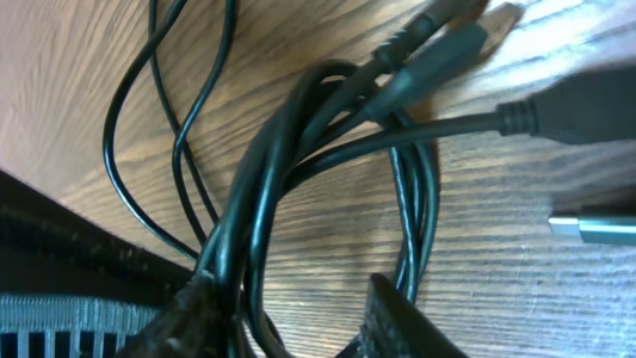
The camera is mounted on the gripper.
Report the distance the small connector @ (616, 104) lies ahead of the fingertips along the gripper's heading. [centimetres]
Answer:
1.8 centimeters
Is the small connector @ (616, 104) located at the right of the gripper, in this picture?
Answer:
Yes
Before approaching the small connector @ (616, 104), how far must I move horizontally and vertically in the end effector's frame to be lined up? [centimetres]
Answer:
Right: 7.7 centimeters; up: 4.2 centimeters
